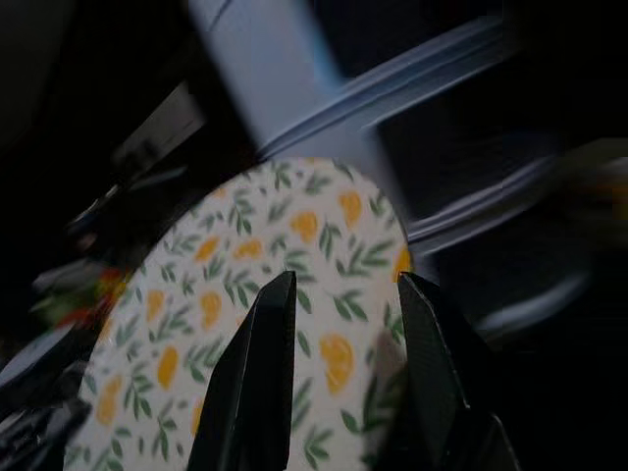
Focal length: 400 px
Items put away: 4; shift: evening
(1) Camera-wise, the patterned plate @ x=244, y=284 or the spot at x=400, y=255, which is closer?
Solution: The spot at x=400, y=255.
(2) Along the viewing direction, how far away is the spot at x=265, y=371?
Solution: 7.1 centimeters.
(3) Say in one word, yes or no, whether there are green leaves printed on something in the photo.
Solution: Yes
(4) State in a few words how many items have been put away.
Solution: 4 items
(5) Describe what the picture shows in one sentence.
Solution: In a dimly lit scene, two dark gripper fingers are in front of a white, rounded flat object with an orange fruit and leaf print, with blurry pale grey-blue shapes behind it.
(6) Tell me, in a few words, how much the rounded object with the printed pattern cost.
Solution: Can't tell from the photo.
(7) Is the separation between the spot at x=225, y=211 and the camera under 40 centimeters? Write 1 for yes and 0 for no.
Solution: 1
